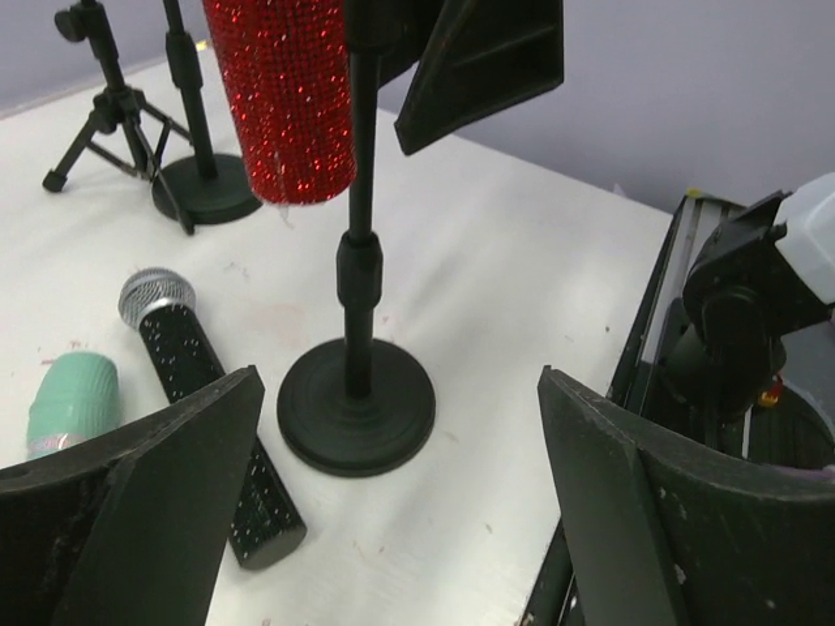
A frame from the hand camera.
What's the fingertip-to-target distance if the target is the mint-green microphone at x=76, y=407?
246 mm.
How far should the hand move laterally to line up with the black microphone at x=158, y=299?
Left: 176 mm.
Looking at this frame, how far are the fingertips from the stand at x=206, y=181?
433 mm.
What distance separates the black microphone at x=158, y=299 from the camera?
353 mm.
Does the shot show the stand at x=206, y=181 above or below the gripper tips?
Above.
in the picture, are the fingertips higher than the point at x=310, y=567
Yes.
